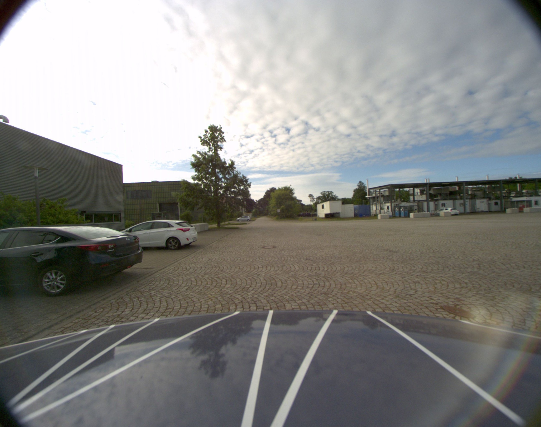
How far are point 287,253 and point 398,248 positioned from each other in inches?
215

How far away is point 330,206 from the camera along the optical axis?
37849 millimetres

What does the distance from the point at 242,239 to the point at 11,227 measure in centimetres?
1174

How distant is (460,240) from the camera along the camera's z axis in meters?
10.3

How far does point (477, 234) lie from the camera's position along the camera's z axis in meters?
11.6

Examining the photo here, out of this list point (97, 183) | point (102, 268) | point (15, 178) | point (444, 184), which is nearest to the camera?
point (102, 268)

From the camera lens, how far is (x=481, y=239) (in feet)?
33.8

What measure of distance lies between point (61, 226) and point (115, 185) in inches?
596

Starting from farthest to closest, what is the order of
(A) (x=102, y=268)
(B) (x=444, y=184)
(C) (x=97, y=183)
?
(B) (x=444, y=184) > (C) (x=97, y=183) > (A) (x=102, y=268)

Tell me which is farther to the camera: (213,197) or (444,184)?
(444,184)

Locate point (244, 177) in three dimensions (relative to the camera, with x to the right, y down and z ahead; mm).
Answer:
(-3617, -4995, 24930)

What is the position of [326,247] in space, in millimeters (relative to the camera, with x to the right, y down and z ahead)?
(2862, 1684, 9949)

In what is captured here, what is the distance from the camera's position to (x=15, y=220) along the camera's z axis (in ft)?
32.4

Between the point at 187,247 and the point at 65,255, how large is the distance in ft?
22.2

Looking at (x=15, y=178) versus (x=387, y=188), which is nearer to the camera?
(x=15, y=178)

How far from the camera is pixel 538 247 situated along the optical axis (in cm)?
779

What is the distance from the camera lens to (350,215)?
41.1 meters

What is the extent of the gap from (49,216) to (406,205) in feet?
165

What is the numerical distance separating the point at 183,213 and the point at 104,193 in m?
14.5

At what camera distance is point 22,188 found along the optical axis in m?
14.2

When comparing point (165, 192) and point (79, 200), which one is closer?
point (79, 200)

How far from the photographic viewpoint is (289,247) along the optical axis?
34.2 ft

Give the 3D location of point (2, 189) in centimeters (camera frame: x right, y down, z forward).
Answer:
(-1861, -182, 1312)
